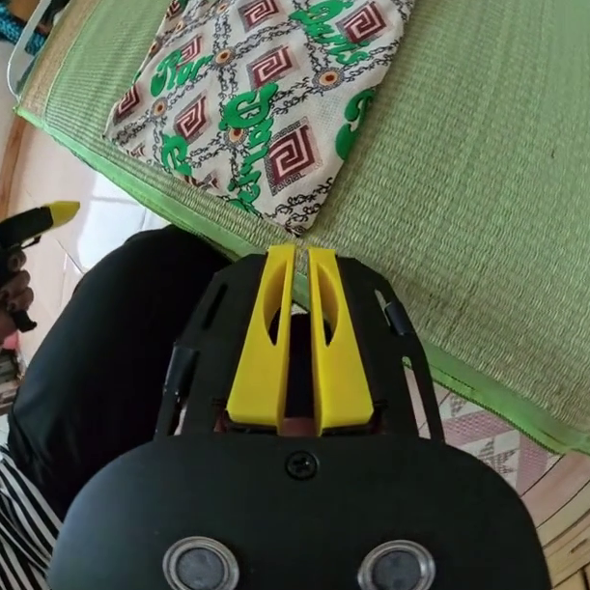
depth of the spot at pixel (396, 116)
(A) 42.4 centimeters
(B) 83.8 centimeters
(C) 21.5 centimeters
(C) 21.5 centimeters
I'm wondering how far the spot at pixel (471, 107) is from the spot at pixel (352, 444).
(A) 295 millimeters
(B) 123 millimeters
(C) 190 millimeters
(A) 295 millimeters
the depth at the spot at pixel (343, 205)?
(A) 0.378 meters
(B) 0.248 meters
(B) 0.248 meters
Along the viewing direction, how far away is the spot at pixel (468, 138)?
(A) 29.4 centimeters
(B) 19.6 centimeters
(B) 19.6 centimeters
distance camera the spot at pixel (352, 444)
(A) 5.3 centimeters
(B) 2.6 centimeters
(A) 5.3 centimeters
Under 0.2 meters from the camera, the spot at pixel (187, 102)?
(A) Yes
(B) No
(B) No
